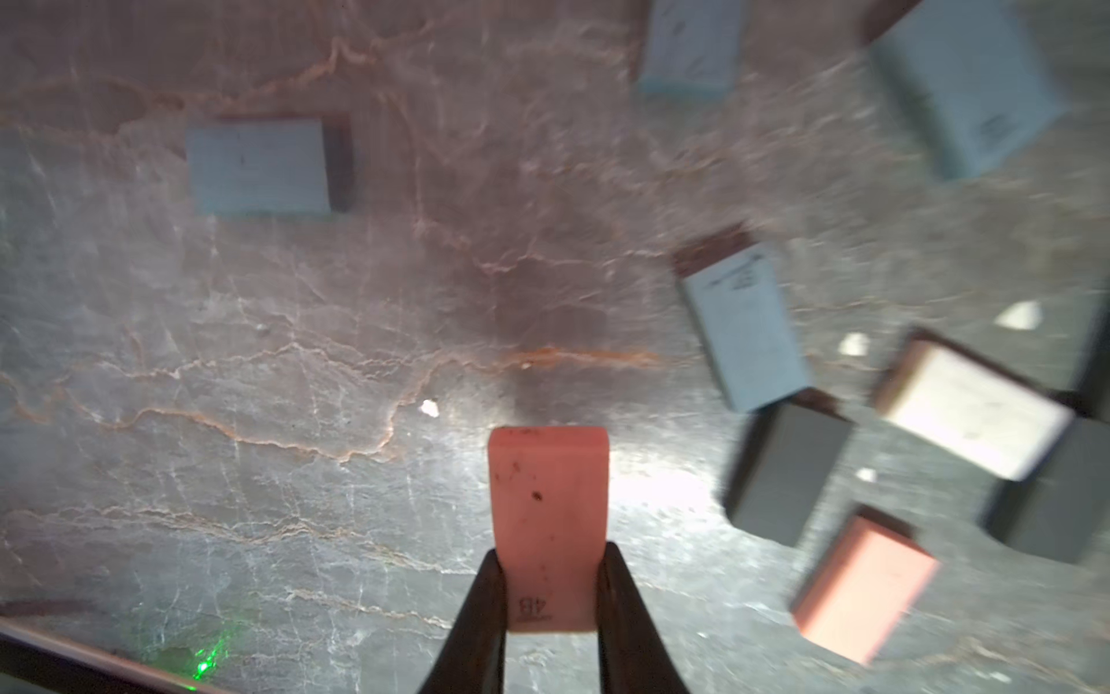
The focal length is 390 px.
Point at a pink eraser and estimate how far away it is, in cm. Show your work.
Pixel: (876, 572)
Edges: (826, 648), (900, 535)
Apparent span = √((900 − 826)² + (648 − 535)²) = 135 px
Actual span ≈ 4.6 cm
Distance from the camera = focal length × actual span / apparent span = 390 × 4.6 / 135 = 13.3 cm
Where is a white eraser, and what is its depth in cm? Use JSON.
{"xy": [946, 396], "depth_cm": 11.7}
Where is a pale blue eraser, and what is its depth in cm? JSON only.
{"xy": [965, 76], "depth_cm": 10.1}
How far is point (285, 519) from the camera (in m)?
0.154
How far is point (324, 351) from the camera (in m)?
0.139
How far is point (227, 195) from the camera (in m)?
0.121
